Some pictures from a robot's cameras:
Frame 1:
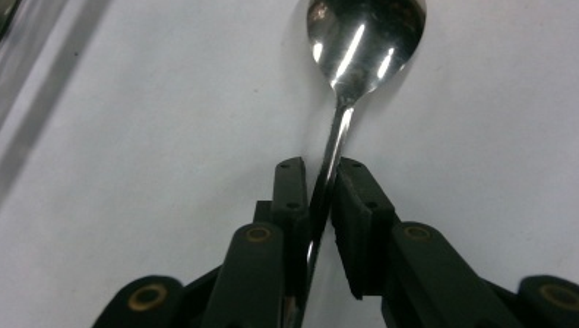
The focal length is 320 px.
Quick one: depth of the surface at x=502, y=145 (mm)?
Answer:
108
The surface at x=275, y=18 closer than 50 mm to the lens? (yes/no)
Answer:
no
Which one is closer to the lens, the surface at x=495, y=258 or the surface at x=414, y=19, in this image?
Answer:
surface at x=414, y=19
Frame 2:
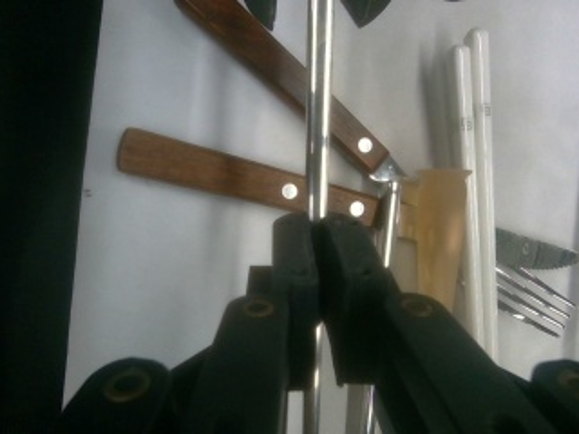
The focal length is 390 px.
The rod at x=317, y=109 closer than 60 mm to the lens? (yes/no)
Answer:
no
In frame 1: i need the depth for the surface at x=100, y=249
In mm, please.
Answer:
112
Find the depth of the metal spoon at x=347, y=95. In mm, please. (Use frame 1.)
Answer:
84
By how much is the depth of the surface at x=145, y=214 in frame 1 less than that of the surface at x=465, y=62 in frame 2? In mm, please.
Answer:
43
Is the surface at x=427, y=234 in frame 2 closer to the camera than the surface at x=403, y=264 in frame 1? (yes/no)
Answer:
no
